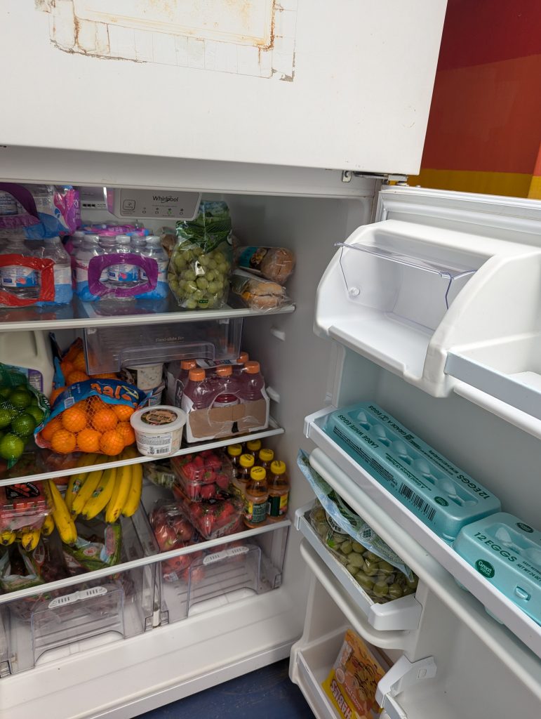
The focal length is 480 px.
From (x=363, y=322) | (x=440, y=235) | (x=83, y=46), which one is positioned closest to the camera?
(x=83, y=46)

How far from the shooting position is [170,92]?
28.2 inches

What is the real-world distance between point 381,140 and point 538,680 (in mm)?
878

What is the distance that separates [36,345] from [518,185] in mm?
1278

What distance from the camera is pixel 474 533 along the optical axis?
71 centimetres

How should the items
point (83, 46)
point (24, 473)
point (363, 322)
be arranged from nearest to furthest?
point (83, 46)
point (363, 322)
point (24, 473)

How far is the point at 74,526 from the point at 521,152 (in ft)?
4.85

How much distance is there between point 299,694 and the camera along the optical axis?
1.48 metres

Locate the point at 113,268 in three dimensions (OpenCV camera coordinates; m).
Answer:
(-0.41, -0.24, 1.25)

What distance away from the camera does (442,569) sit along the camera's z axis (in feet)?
2.56

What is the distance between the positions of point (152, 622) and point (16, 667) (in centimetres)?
39

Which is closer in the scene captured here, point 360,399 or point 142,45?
point 142,45

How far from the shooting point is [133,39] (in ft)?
2.23

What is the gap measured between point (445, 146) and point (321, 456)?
82 centimetres

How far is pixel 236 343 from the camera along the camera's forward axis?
1.55 m

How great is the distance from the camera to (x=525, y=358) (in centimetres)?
74

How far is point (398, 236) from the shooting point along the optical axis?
854 mm

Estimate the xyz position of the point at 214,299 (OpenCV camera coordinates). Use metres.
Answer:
(-0.15, -0.16, 1.31)

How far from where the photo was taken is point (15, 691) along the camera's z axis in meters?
1.33

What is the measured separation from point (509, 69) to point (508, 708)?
1223 mm

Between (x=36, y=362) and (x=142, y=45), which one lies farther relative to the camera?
(x=36, y=362)

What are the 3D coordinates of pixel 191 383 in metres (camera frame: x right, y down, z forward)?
(-0.24, 0.07, 1.43)

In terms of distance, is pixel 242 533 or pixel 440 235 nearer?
pixel 440 235
